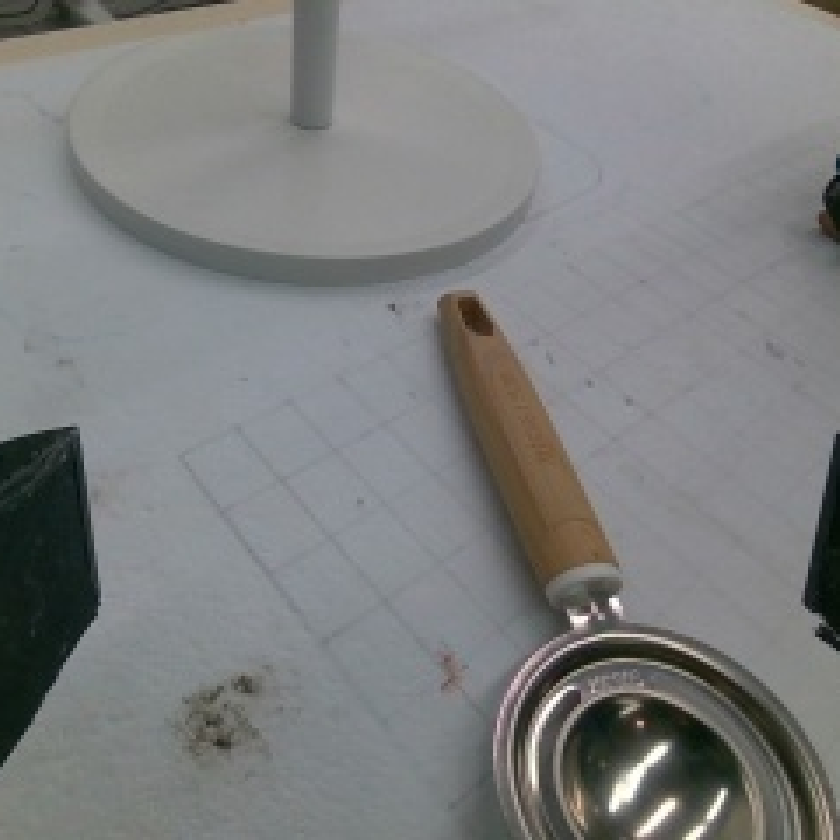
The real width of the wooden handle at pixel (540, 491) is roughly 2.1 cm.
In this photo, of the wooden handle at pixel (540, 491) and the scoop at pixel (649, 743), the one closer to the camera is the scoop.
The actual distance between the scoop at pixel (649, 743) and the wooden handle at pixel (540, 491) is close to 6.6 cm.
